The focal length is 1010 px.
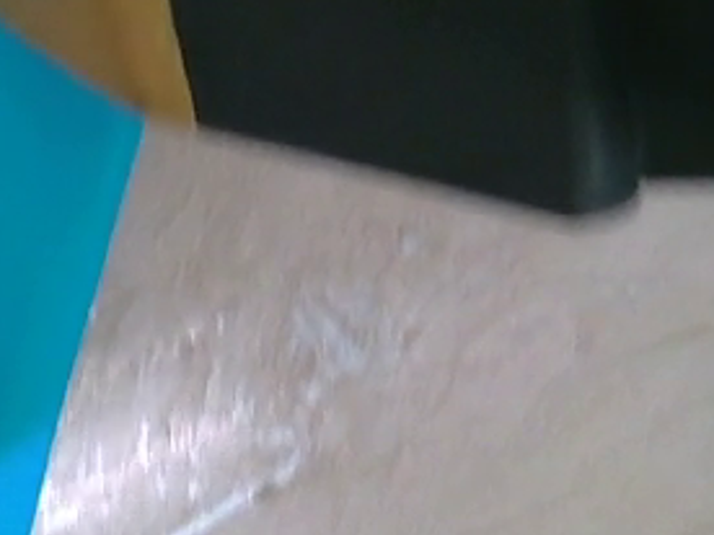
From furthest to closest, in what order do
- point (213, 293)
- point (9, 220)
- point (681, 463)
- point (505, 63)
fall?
point (681, 463), point (213, 293), point (9, 220), point (505, 63)

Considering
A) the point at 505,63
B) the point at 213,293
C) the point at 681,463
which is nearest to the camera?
the point at 505,63

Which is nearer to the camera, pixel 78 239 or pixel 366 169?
pixel 366 169

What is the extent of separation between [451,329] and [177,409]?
51 millimetres

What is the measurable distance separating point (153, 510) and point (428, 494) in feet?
0.170

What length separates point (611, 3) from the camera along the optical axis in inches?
2.94

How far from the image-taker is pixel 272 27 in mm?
78

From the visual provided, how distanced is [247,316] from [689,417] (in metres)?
0.115

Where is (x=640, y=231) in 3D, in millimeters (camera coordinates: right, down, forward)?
(51, -6, 192)

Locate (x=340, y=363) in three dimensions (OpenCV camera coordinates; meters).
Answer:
(-0.003, 0.014, 0.150)

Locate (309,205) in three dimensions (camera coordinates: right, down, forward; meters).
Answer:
(-0.007, -0.009, 0.141)

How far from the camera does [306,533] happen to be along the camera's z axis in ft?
0.496

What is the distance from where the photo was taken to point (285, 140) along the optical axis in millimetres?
81

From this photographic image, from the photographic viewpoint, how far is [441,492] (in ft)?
0.555

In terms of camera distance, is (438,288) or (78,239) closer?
(78,239)

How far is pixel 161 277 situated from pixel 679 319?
4.60 inches

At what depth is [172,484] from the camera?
0.439 feet

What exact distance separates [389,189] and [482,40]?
7.6cm

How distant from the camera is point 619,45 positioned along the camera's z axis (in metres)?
0.076

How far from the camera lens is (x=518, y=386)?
177 mm

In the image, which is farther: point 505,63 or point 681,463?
point 681,463

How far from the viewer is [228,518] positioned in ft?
0.463
